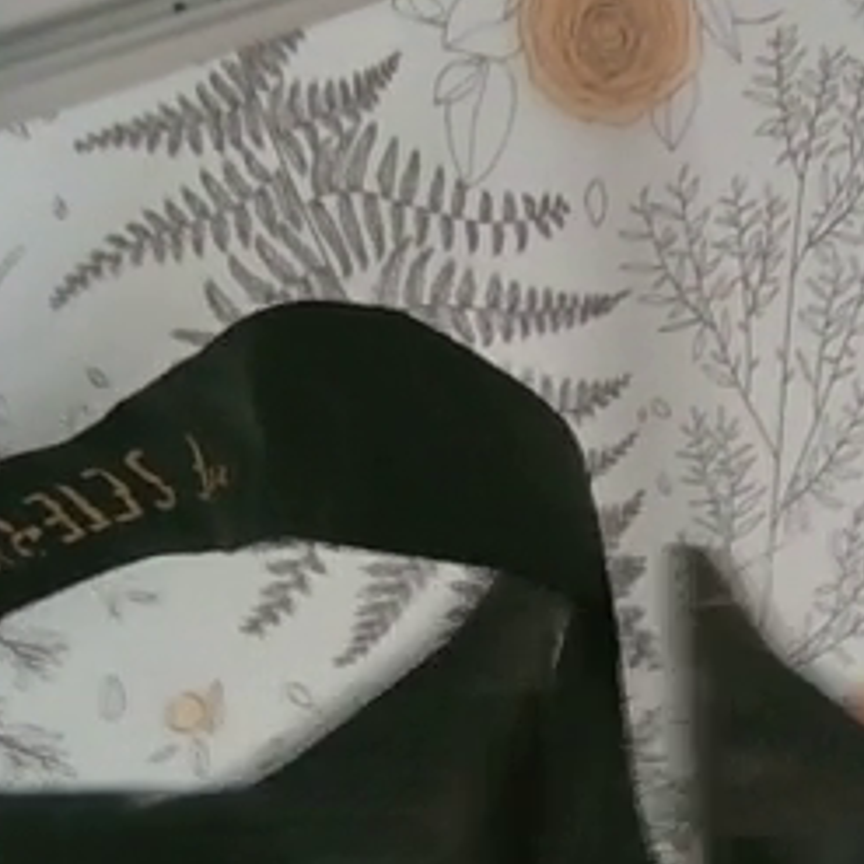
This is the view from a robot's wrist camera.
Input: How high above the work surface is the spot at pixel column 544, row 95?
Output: It's 0 centimetres up.
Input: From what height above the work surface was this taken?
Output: It's 26 centimetres up.
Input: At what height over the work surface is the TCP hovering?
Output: The tips are 13 centimetres up.
